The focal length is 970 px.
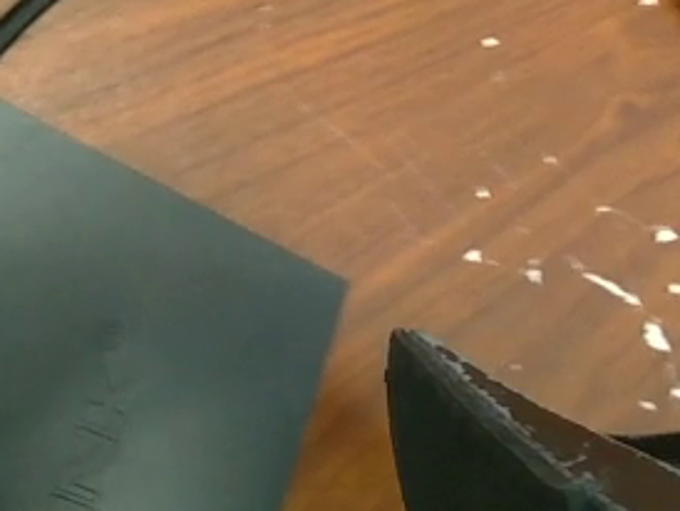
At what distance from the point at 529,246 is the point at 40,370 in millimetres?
171

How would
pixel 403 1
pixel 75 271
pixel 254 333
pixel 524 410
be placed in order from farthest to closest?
pixel 403 1, pixel 254 333, pixel 75 271, pixel 524 410

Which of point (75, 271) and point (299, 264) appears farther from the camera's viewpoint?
point (299, 264)

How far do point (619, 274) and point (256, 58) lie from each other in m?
0.149

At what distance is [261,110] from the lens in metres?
0.255

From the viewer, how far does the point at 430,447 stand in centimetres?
13.2

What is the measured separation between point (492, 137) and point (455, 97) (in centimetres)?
1.8

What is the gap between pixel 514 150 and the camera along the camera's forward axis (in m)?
0.311

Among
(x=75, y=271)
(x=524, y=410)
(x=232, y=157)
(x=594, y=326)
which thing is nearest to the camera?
(x=524, y=410)

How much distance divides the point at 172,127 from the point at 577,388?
0.158 meters

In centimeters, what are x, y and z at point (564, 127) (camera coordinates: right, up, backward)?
(7.1, 4.2, -32.5)

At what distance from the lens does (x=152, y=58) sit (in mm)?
236

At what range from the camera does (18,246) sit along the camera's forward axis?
18.8cm

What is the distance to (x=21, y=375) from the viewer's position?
0.614 feet

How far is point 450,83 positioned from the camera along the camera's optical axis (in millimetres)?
297

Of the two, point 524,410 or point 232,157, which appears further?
point 232,157

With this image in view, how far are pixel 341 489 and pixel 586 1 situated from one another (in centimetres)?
18.4

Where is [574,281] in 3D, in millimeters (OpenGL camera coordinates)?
(73, -8, -323)

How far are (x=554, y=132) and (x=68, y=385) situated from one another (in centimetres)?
19.0

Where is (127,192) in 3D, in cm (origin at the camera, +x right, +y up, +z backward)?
(-4.6, 1.4, -20.4)

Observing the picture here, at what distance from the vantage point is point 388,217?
0.279 meters

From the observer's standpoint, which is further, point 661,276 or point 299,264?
point 661,276

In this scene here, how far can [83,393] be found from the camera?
0.640 ft
